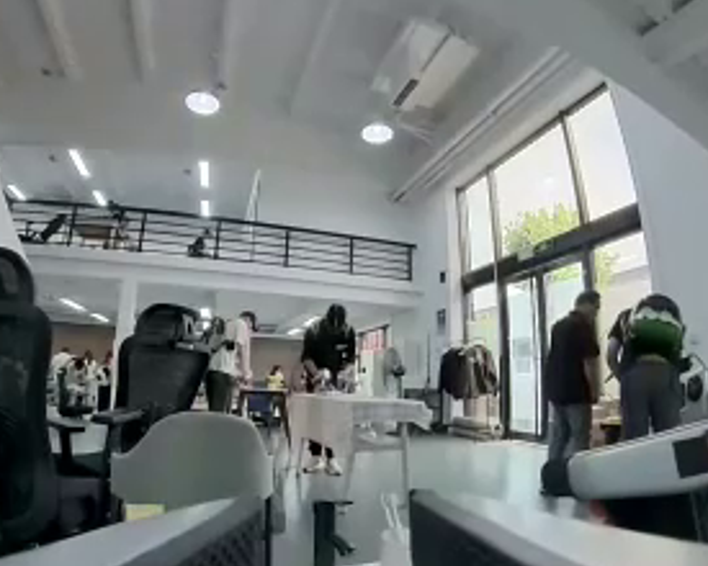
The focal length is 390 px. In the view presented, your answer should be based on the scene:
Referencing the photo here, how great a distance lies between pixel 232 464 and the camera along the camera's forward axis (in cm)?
87.4

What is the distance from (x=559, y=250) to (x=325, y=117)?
167.12 inches

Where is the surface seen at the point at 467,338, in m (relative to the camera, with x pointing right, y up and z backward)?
(1.808, -0.869, -6.039)

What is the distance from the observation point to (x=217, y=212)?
6.46 metres

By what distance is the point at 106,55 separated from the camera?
4.95 meters

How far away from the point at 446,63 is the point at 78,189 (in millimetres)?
6169

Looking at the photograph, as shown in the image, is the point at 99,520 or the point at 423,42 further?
the point at 423,42

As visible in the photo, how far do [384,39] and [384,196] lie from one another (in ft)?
9.26

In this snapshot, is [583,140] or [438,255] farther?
[438,255]

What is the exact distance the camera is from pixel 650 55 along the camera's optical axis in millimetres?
1609

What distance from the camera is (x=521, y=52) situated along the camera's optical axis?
445.7 centimetres

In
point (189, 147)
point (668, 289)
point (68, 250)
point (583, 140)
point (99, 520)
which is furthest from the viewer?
point (189, 147)

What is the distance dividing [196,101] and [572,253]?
5469 mm

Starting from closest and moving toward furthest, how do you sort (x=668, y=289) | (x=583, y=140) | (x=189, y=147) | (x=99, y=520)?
(x=99, y=520) < (x=668, y=289) < (x=583, y=140) < (x=189, y=147)

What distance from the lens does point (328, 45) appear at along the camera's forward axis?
201.35 inches

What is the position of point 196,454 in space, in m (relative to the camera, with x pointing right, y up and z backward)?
(-0.372, -0.405, -0.827)

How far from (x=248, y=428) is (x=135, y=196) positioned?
648.7 centimetres

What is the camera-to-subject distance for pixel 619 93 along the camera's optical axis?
11.628ft

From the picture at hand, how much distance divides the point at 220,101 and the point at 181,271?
9.381 feet

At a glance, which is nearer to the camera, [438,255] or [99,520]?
[99,520]

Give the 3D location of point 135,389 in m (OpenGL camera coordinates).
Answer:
(-0.820, -0.394, -1.298)

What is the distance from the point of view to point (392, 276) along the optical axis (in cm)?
702.1

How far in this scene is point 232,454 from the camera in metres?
0.87
